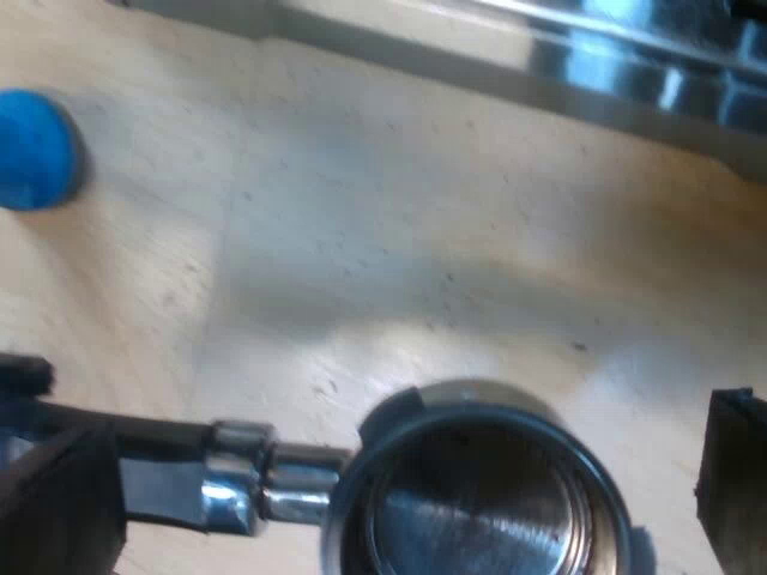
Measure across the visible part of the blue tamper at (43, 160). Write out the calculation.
True size ≈ 4.7 cm
Endpoints: (43, 95), (43, 209)
Apparent size = 209 - 95 = 114 px
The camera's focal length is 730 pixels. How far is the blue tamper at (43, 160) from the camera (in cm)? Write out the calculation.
Distance = focal length · true size / apparent size = 730 · 4.7 / 114 = 30.1 cm
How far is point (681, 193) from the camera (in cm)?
24.7
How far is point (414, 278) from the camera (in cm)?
27.7
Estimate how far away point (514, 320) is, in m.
0.268
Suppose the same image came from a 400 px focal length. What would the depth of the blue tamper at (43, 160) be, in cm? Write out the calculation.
Distance = focal length · true size / apparent size = 400 · 4.7 / 114 = 16.5 cm
